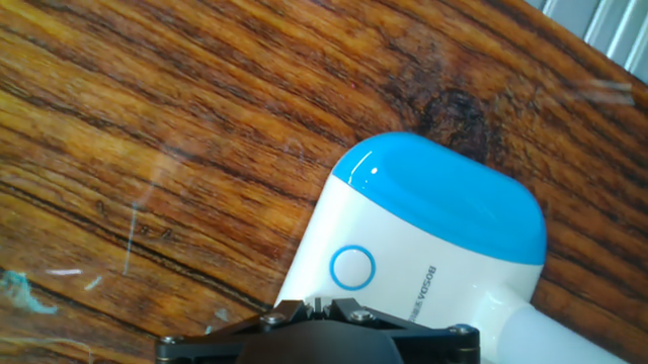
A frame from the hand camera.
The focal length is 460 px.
Query: I'd like to know the width of the button. Round it.
Result: Approx. 1 inch
Query: the depth at the button? Round it.
Result: Approx. 10 inches
